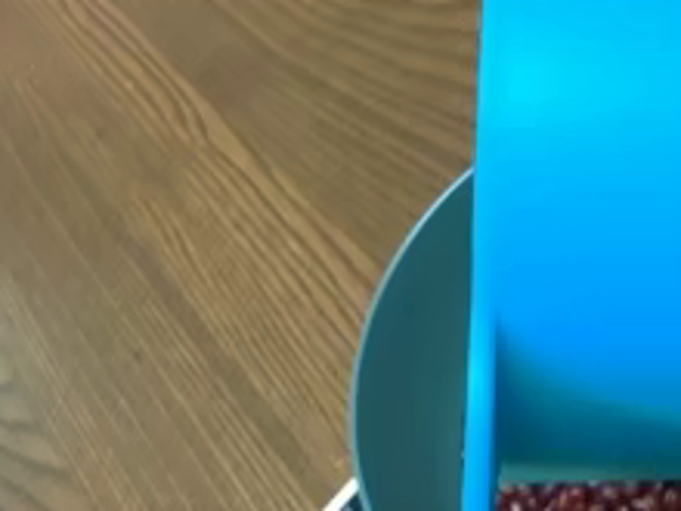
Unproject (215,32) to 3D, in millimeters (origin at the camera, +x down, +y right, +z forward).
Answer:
(-115, -62, 553)

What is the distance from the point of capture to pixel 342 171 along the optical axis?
0.468 meters

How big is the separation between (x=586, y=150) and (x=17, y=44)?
1.928ft

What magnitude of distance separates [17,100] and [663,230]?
0.563 m

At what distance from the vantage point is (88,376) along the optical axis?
0.490 m

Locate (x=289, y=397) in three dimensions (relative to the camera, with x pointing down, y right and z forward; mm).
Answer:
(60, -20, 428)

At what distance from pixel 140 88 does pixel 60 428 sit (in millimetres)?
187

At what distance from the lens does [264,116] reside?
0.509m

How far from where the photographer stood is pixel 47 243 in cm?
54.4

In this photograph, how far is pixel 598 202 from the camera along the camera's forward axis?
95 mm

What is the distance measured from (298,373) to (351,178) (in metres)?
0.094

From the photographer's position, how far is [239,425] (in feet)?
1.425

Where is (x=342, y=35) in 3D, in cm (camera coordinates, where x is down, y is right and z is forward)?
(-10.6, 0.3, 50.7)

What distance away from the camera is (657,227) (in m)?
0.094

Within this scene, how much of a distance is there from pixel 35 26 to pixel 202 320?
0.255 meters

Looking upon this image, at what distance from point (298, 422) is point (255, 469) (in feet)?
0.086

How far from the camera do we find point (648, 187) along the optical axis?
0.307ft

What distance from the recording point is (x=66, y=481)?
469mm
